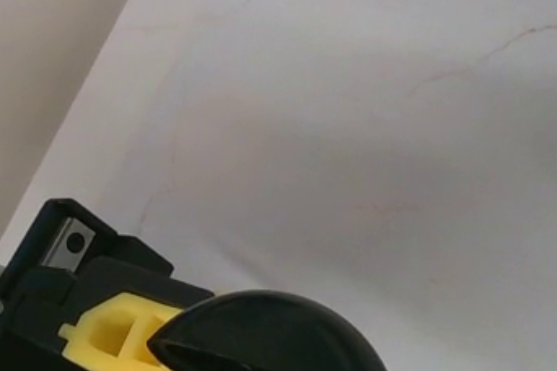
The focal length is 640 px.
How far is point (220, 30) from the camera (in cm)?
48.7
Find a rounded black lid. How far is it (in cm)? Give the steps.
Location: (256, 347)
Edges: (161, 327), (385, 370)
Apparent size = √((385 − 161)² + (370 − 327)²) = 228 px
Physical size ≈ 4.0 cm
Depth = focal length × physical size / apparent size = 640 × 4.0 / 228 = 11.2 cm
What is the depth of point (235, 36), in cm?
47.0
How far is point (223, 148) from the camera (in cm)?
43.5
